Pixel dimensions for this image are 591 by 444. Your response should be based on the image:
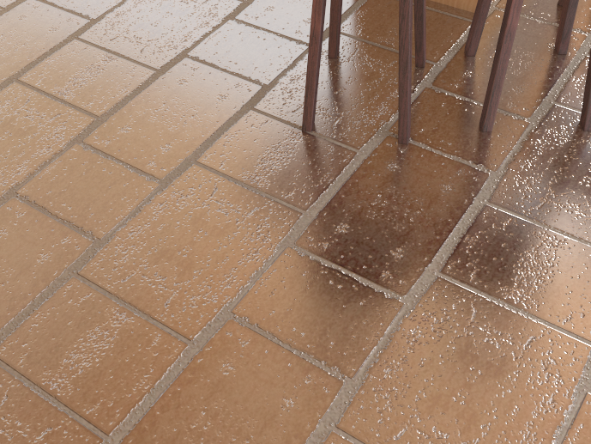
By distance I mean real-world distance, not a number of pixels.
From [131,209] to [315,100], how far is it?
653mm

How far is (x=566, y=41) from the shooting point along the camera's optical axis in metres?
2.57

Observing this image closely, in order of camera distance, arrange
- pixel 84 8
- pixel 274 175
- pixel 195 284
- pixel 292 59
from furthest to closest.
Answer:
pixel 84 8 > pixel 292 59 > pixel 274 175 > pixel 195 284

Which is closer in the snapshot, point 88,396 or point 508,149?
point 88,396

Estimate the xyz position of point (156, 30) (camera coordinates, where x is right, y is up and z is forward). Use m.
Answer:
(-0.52, 0.72, 2.83)

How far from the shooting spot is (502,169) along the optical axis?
2253mm

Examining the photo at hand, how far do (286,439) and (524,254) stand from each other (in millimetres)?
810

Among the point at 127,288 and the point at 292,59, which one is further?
the point at 292,59

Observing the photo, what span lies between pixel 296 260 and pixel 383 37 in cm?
108

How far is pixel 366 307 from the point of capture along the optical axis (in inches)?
76.2

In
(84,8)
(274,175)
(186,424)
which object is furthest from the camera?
(84,8)

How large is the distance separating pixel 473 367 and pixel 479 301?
20cm

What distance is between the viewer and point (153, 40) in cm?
278

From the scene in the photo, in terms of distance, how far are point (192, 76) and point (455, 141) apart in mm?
931

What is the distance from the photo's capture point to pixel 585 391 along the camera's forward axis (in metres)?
1.76

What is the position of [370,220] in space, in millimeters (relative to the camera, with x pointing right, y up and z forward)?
(208, 5, 2136)

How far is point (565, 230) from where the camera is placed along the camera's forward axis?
209 cm

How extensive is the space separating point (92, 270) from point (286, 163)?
658mm

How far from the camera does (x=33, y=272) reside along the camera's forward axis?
2.05m

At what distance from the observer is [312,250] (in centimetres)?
207

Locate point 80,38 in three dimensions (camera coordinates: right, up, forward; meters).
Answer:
(-0.81, 0.69, 2.81)

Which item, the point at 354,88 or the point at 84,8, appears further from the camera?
the point at 84,8

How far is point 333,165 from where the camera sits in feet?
7.53
